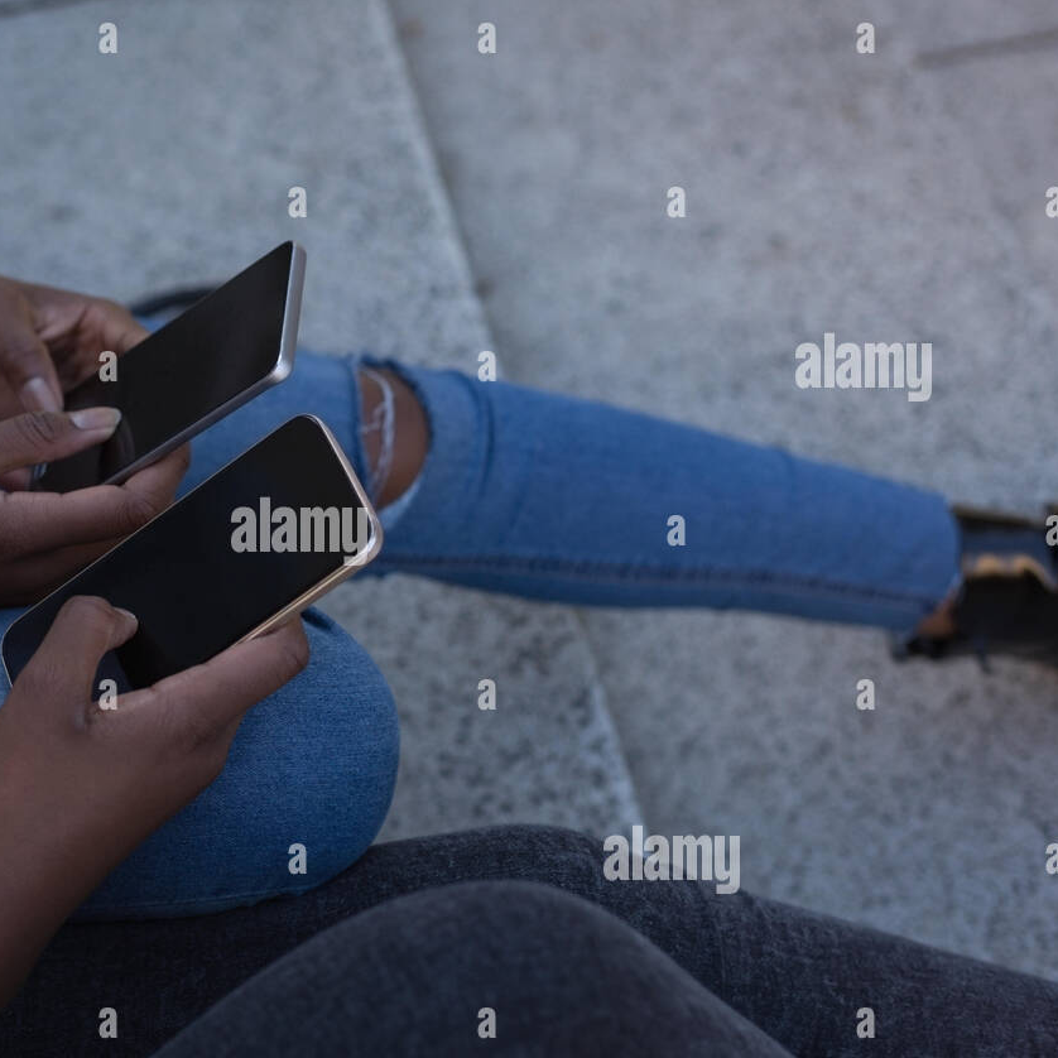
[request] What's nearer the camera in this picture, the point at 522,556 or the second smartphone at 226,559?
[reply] the second smartphone at 226,559
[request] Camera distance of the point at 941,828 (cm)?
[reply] 83.0 cm
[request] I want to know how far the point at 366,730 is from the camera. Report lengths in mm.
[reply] 580 mm
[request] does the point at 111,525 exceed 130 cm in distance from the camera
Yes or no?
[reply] no
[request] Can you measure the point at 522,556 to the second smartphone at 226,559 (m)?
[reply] 0.190 m
